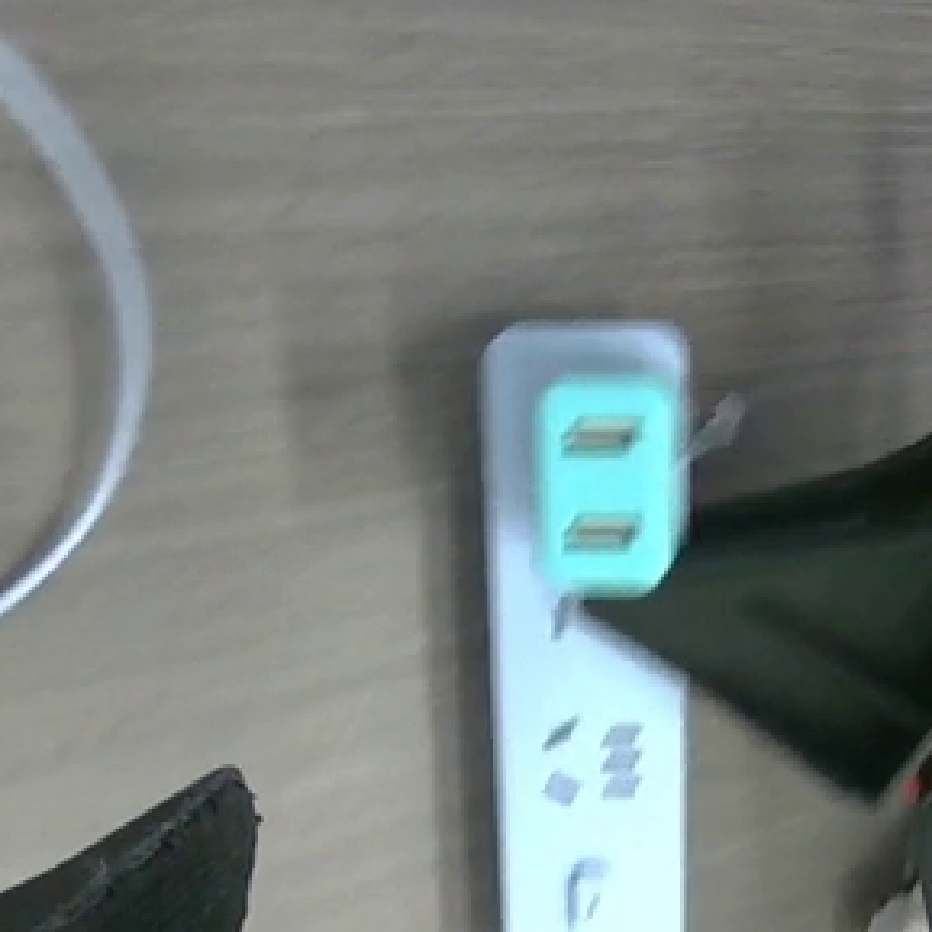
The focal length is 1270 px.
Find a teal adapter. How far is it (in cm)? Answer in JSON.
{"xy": [611, 433], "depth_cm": 23.4}
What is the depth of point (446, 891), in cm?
32.3
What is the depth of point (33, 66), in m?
0.236
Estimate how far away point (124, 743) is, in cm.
27.1
